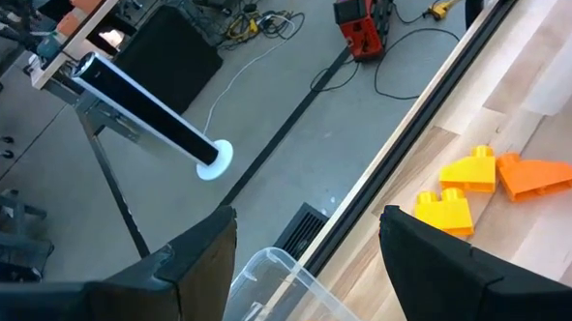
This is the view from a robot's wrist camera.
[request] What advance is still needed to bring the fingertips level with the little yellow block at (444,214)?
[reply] 257 mm
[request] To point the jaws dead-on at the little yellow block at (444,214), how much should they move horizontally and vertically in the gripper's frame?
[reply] 199 mm right, then 140 mm down
